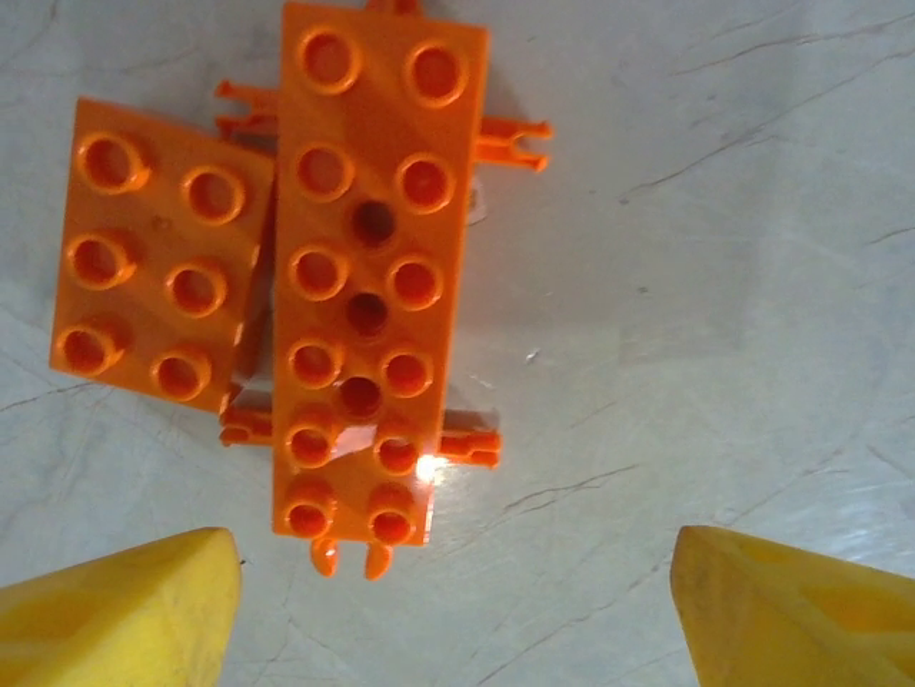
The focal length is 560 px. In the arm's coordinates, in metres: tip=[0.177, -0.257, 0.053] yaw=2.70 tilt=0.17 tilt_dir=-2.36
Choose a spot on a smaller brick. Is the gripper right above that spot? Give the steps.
Smaller brick: at (157, 251)
Spot straight below the gripper: (447, 494)
Error right in the image ≈ -0.048 m
Error up in the image ≈ 0.049 m
Image right, in the arm's axes = (cos(yaw), sin(yaw)) = (cos(2.70), sin(2.70)) = (-0.904, 0.427)
Image up, in the arm's axes = (-sin(yaw), cos(yaw)) = (-0.427, -0.904)
Move = error right × image right + error up × image up = -0.048 × (-0.904, 0.427) + 0.049 × (-0.427, -0.904) = (0.022, -0.065) m
Target = tip + move = (0.177, -0.257) + (0.022, -0.065) = (0.199, -0.322) m
Distance to move = √(0.022² + (-0.065)²) = 0.069 m
Lined up (within 0.02 m)? 0.069 ≥ 0.02, so no
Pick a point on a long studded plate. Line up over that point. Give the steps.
Long studded plate: at (371, 272)
Spot straight below the gripper: (447, 494)
Error right in the image ≈ -0.012 m
Error up in the image ≈ 0.045 m
Image right, in the arm's axes = (cos(yaw), sin(yaw)) = (cos(2.70), sin(2.70)) = (-0.904, 0.427)
Image up, in the arm's axes = (-sin(yaw), cos(yaw)) = (-0.427, -0.904)
Move = error right × image right + error up × image up = -0.012 × (-0.904, 0.427) + 0.045 × (-0.427, -0.904) = (-0.008, -0.046) m
Target = tip + move = (0.177, -0.257) + (-0.008, -0.046) = (0.169, -0.303) m
Distance to move = √((-0.008)² + (-0.046)²) = 0.047 m
Lined up before the move (within 0.02 m)? 0.047 ≥ 0.02, so no
